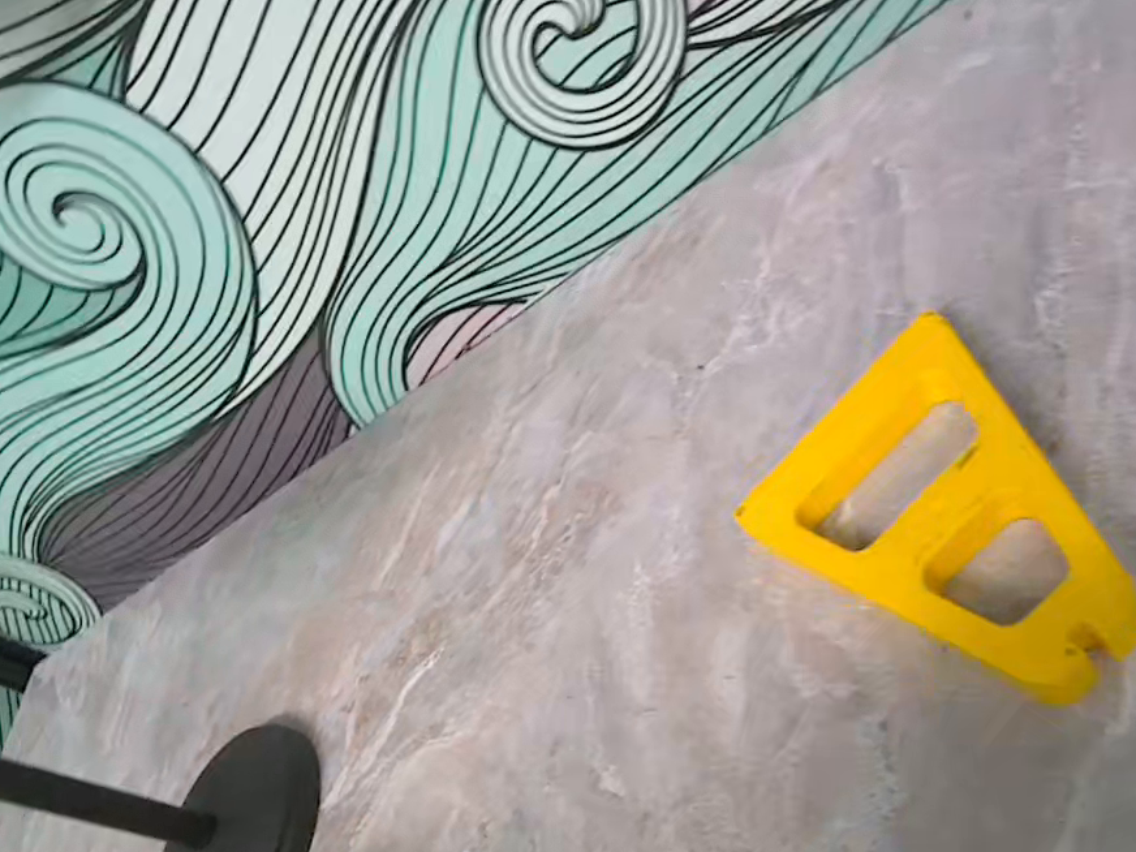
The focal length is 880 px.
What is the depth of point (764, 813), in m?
0.261
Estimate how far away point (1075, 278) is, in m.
0.254
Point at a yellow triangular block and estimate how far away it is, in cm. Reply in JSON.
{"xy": [1001, 489], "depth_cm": 23.6}
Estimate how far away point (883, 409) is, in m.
0.268
